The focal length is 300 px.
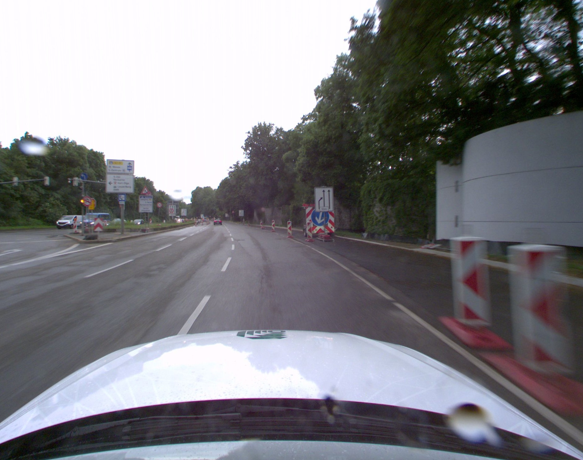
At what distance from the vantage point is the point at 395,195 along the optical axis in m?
21.2

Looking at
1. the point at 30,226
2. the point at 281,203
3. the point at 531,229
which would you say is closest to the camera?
the point at 531,229

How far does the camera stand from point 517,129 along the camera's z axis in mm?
9959

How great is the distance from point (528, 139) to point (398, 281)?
6521mm

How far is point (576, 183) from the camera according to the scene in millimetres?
9167

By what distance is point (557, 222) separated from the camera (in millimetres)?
9420

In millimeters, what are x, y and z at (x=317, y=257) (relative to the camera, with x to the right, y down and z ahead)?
(866, 992, 11227)

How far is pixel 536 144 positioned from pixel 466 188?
277 centimetres

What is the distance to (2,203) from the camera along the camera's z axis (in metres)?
36.5

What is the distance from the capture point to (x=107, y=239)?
54.2 ft

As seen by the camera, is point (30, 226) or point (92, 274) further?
point (30, 226)

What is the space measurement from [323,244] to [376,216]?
7.41 metres

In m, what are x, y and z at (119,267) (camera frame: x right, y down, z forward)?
(-5.20, 1.13, 8.52)

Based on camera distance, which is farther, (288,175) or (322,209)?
(288,175)

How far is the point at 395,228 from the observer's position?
21385mm

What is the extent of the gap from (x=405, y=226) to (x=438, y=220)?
595 cm

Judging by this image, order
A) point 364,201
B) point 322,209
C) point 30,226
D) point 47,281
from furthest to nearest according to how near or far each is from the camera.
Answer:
point 30,226, point 364,201, point 322,209, point 47,281

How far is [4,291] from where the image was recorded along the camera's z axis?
5.40m

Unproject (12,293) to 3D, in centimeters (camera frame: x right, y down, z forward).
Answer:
(-552, 125, 535)

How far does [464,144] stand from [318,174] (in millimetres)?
16915

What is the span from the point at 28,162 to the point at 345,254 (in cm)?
5519

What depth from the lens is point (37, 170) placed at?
48.0 metres

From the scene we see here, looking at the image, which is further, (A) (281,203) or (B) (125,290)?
(A) (281,203)
